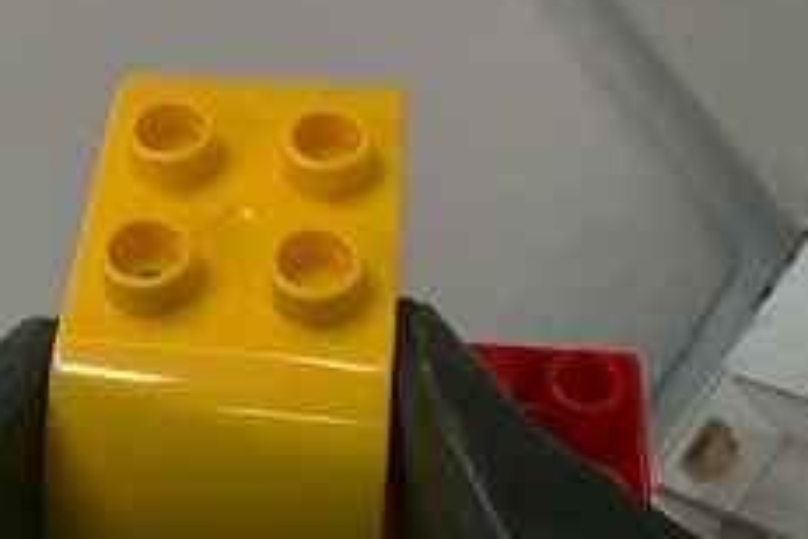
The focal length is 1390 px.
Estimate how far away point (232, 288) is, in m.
0.132
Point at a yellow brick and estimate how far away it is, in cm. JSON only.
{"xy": [229, 306], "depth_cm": 13.1}
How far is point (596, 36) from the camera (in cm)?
95.0
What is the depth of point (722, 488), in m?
0.795
